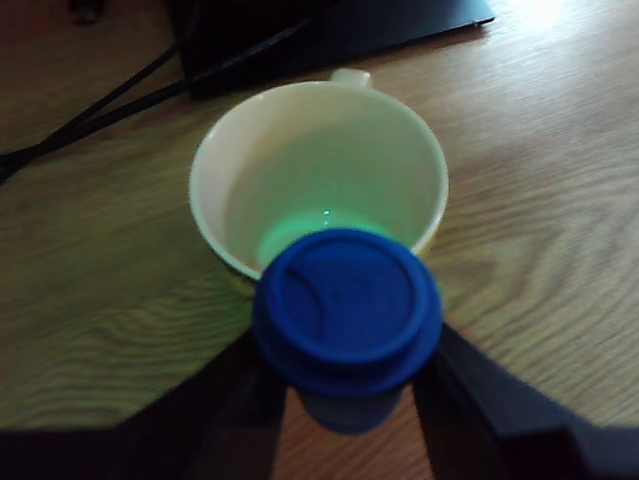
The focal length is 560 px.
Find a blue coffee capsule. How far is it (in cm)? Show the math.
Position in the image: (345, 316)
Edge pixels: (253, 313), (439, 313)
Apparent span = 439 - 253 = 186 px
Actual span ≈ 3.2 cm
Depth = focal length * actual span / apparent span = 560 * 3.2 / 186 = 9.6 cm
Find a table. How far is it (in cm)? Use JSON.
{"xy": [567, 206], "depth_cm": 25.4}
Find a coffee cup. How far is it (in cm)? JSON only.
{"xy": [317, 176], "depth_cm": 22.4}
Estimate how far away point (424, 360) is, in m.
0.091
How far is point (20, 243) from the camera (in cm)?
25.9
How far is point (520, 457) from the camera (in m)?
0.068
